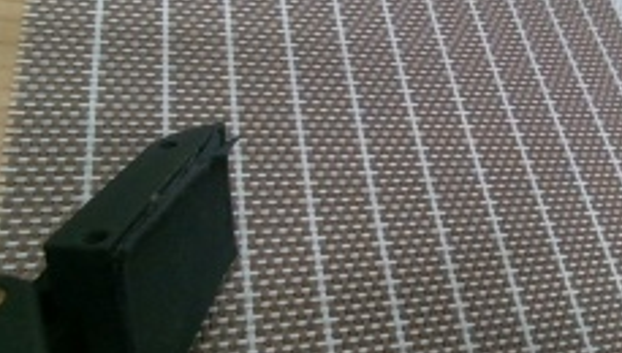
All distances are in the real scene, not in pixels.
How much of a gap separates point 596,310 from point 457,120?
0.049 metres

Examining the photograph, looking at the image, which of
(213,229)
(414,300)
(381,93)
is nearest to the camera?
(213,229)

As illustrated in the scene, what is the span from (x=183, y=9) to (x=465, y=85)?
0.215ft

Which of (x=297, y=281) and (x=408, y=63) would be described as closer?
(x=297, y=281)

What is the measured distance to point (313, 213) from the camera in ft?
0.369

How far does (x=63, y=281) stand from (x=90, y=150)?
0.159ft

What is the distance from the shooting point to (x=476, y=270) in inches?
4.48

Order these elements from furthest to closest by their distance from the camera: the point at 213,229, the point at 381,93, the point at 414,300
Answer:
the point at 381,93
the point at 414,300
the point at 213,229

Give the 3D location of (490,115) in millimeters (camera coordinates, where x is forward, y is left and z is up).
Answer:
(133, -42, 14)

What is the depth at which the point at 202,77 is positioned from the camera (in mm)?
122

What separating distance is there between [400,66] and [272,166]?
4.1cm

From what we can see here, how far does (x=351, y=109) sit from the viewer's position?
12.5 cm

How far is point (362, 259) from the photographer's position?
0.362 ft

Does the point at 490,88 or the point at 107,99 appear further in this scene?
the point at 490,88

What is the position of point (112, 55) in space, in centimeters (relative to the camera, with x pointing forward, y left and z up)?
(12.0, 3.8, 2.4)

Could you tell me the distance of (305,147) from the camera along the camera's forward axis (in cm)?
11.9

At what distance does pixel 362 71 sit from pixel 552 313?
6.5 cm

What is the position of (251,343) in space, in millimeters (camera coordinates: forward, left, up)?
(100, 9, -27)

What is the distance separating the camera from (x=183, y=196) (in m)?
0.077

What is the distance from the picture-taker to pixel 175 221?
0.075m

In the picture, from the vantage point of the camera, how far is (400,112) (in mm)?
128

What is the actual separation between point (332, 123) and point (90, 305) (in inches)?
2.65

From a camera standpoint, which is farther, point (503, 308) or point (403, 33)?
point (403, 33)
